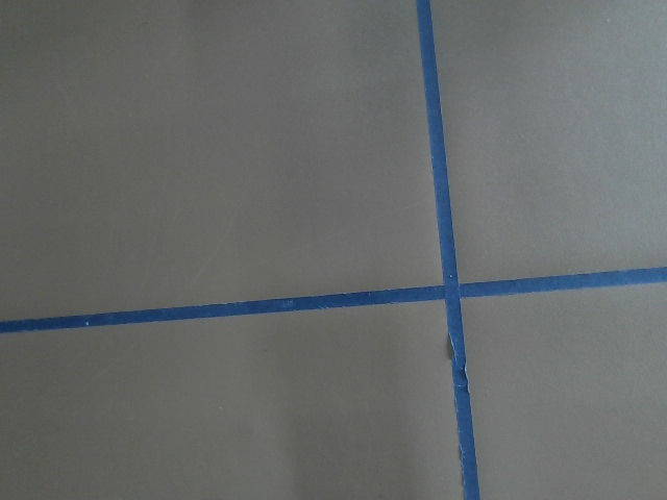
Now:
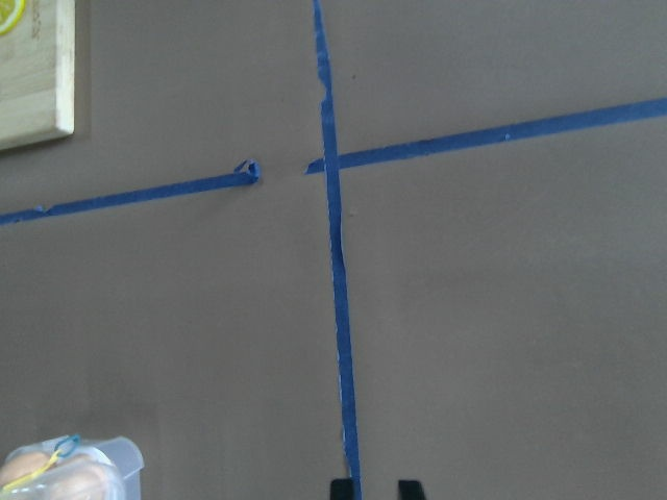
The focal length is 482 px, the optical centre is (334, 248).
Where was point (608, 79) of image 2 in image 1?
[152, 287]
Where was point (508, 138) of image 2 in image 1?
[87, 324]
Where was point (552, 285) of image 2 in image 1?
[110, 438]
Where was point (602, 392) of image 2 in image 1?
out of view
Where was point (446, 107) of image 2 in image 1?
[51, 294]
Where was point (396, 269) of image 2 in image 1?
[10, 419]
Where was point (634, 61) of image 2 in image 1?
[168, 276]
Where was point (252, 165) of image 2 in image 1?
out of view
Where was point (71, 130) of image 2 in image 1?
out of view
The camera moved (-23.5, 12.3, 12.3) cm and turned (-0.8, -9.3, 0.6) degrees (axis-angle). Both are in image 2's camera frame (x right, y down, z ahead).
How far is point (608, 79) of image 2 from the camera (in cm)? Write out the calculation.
Same point in image 1: (152, 287)
Lens distortion: small
Corrected for the turn = (152, 287) rotated by (0.8, 9.3, -0.6) degrees = (237, 280)
Disparity in x = 237 - 608 = -371 px
Pixels from centre = 237 - 334 = -97 px
Depth = (focal length · move right - pixels from centre · move ahead) / disparity = (482 · (-23.5) - (-97) · 12.3) / (-371) = (-11327 - (-1193.1)) / (-371) = -10133.9 / (-371) = 27.3 cm
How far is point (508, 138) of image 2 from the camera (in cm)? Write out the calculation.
Same point in image 1: (87, 324)
Lens distortion: small
Corrected for the turn = (87, 324) rotated by (0.8, 9.3, -0.6) degrees = (180, 314)
Disparity in x = 180 - 508 = -328 px
Pixels from centre = 180 - 334 = -154 px
Depth = (focal length · move right - pixels from centre · move ahead) / disparity = (482 · (-23.5) - (-154) · 12.3) / (-328) = (-11327 - (-1894.2)) / (-328) = -9432.8 / (-328) = 28.8 cm
